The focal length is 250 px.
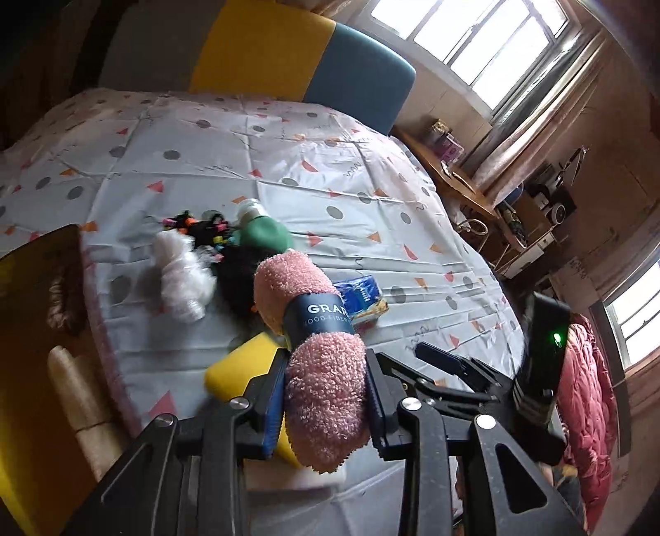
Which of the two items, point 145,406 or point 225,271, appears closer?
point 145,406

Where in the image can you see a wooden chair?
(37, 313)

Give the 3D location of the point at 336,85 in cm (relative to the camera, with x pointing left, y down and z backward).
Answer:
(-4.2, -68.4, -65.9)

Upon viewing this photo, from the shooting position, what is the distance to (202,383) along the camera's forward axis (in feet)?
0.617

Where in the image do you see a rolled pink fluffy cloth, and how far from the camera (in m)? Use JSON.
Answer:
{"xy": [315, 339], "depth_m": 0.107}

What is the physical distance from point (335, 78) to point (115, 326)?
35.40 inches

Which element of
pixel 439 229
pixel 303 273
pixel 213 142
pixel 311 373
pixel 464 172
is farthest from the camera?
pixel 464 172

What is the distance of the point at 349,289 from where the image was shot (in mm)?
294

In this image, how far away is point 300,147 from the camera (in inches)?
19.02

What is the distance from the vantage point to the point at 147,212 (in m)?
0.246

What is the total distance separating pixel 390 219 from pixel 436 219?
0.495ft

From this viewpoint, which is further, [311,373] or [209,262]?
[209,262]

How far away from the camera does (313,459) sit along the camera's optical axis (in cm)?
8.3

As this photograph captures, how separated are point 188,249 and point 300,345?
161 mm

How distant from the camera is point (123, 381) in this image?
0.152m

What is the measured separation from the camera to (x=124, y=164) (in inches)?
10.33

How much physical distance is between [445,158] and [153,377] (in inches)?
56.68

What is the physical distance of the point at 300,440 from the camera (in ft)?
0.282

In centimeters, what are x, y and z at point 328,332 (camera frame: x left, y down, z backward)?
(-0.2, 2.0, -11.5)
